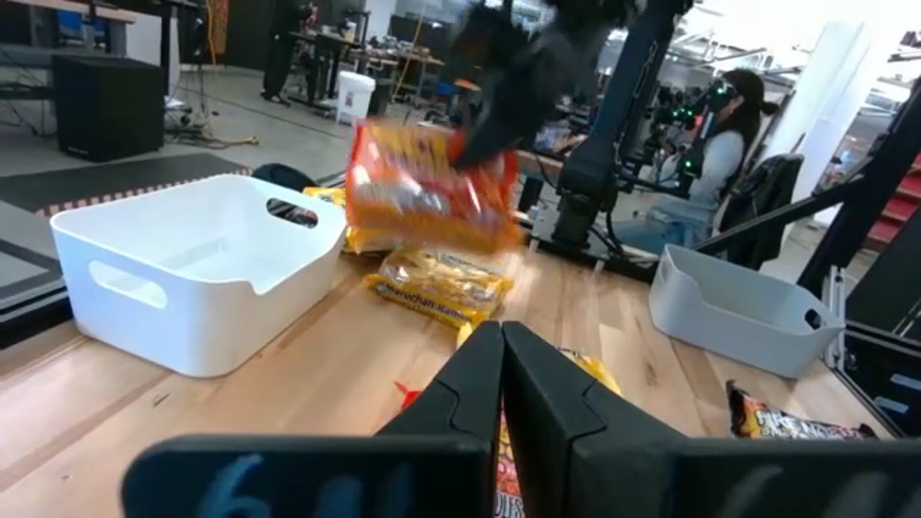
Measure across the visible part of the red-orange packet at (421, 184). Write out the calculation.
Real size ≈ 13.1 cm
Edges: (347, 172), (510, 199)
Size in the image = √((510 − 347)² + (199 − 172)²) = 165 px
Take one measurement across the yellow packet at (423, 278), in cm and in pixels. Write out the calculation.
Real size ≈ 13.2 cm
Edges: (384, 262), (496, 308)
Size in the image = √((496 − 384)² + (308 − 262)²) = 121 px
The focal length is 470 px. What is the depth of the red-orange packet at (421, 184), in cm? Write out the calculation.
Depth = focal length × real size ÷ size in the image = 470 × 13.1 ÷ 165 = 37.3 cm
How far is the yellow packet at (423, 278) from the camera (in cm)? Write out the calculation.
Depth = focal length × real size ÷ size in the image = 470 × 13.2 ÷ 121 = 51.3 cm
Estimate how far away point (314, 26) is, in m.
5.383
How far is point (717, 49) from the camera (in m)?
4.357
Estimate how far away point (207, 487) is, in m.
0.035
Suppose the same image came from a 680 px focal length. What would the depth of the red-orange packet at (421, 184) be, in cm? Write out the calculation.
Depth = focal length × real size ÷ size in the image = 680 × 13.1 ÷ 165 = 54.0 cm
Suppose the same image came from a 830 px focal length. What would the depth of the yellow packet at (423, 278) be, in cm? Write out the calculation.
Depth = focal length × real size ÷ size in the image = 830 × 13.2 ÷ 121 = 90.5 cm
